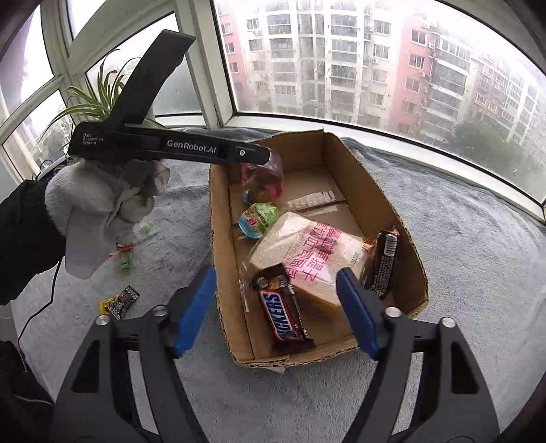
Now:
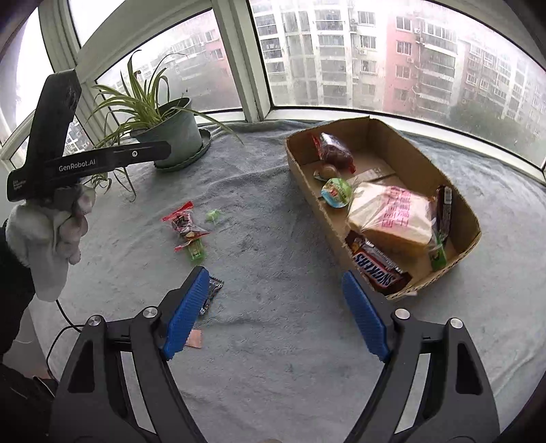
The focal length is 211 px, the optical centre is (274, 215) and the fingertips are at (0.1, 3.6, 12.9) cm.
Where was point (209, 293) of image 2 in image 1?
[125, 303]
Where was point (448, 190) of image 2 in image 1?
[392, 238]
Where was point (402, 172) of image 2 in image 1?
[351, 200]
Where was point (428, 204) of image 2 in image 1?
[362, 250]
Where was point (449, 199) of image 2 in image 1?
[392, 250]
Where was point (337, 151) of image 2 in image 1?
[262, 171]
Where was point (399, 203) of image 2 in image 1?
[319, 246]
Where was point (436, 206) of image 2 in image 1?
[373, 254]
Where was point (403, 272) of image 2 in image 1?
[307, 337]
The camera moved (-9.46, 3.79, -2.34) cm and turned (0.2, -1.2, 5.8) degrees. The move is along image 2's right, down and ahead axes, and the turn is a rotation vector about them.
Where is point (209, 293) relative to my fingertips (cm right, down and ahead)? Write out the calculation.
Match in image 1: (125, 303)
Lens distortion: too large to triangulate
Depth by eye ≈ 22.6 cm
Right of the camera ≈ -7.6 cm
Down from the camera ≈ 9.2 cm
Offset = (right, down, depth) − fingertips = (-7.6, 9.2, 22.6) − (0.1, 3.6, 12.9) = (-7.7, 5.6, 9.7) cm
Between the fingers? no
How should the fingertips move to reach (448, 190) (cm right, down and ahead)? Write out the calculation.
Match in image 1: (392, 238)
Lens distortion: too large to triangulate
Depth by eye ≈ 17.8 cm
Right of the camera ≈ 19.9 cm
Down from the camera ≈ -2.9 cm
Offset = (right, down, depth) − fingertips = (19.9, -2.9, 17.8) − (0.1, 3.6, 12.9) = (19.8, -6.5, 4.9) cm
Between the fingers? no
